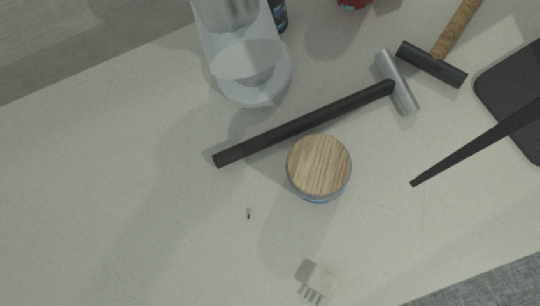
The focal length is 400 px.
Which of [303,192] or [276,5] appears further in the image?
[276,5]

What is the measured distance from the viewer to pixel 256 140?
0.620 metres

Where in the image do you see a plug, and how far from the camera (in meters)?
[321,282], 0.565 meters

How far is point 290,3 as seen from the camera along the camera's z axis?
2.264 ft

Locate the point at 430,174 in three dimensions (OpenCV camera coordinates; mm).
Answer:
(151, 21, 373)

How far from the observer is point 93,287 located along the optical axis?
63.2 centimetres

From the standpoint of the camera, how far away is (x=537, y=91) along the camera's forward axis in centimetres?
59.4

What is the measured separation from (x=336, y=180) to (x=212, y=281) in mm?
259

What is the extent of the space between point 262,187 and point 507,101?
39.5 centimetres

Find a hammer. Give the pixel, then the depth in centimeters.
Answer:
[441, 48], 61.1 centimeters

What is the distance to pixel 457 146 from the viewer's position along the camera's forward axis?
0.603 metres

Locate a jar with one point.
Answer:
(318,167)

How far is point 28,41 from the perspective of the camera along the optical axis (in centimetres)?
86.9

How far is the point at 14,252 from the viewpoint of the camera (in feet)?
2.173

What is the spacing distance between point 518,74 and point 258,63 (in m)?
0.403

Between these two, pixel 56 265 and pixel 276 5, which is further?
pixel 56 265

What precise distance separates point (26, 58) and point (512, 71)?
98.7cm

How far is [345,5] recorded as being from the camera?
659mm

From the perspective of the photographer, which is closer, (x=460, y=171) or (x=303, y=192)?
(x=303, y=192)

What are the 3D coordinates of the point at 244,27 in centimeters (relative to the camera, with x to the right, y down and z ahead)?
(-2.9, -14.5, 46.1)
